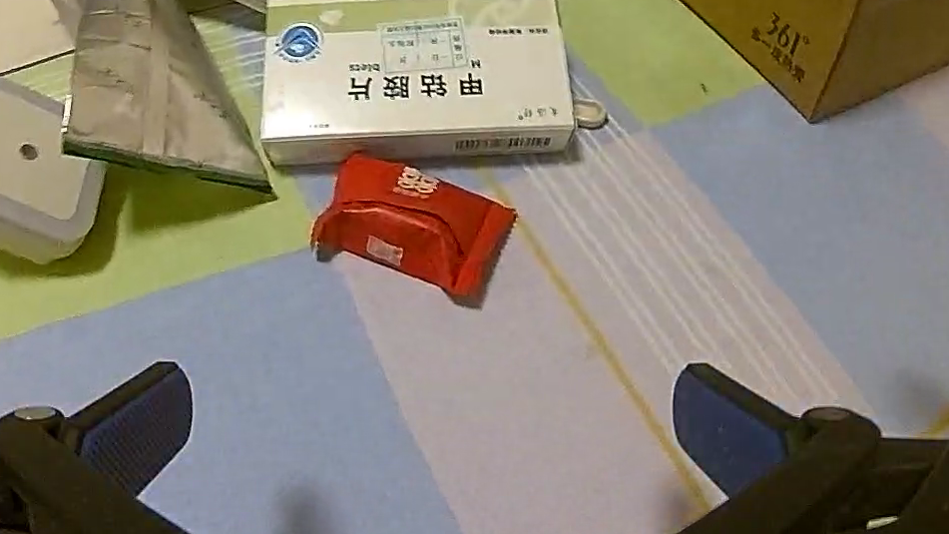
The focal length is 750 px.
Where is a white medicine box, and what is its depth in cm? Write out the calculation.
Location: (413, 68)
Edges: (263, 75), (568, 62)
Span in the image = √((568 - 263)² + (75 - 62)²) = 305 px
Actual span ≈ 11.8 cm
Distance from the camera = focal length · actual span / span in the image = 750 · 11.8 / 305 = 29.0 cm
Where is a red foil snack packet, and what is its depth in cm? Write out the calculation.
Location: (413, 224)
Edges: (331, 199), (498, 255)
Span in the image = √((498 - 331)² + (255 - 199)²) = 176 px
Actual span ≈ 6.1 cm
Distance from the camera = focal length · actual span / span in the image = 750 · 6.1 / 176 = 26.0 cm
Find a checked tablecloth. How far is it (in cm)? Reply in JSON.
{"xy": [269, 383], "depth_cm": 23.2}
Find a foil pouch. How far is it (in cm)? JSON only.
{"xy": [148, 83], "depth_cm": 26.0}
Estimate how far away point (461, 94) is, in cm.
28.0
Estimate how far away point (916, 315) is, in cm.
24.5
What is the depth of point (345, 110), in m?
0.276
